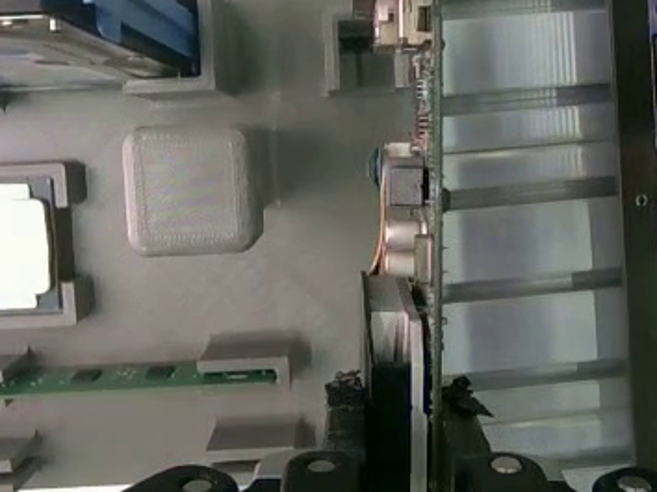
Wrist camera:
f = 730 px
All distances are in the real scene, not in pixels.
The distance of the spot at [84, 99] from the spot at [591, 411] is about 25.2cm.
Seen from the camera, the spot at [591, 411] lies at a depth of 32.0cm.
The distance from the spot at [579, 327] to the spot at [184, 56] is 19.8cm.
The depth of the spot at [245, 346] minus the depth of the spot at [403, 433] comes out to 16.4cm.
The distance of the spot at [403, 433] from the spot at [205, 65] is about 16.6cm.
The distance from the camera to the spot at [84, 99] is 29.6cm.
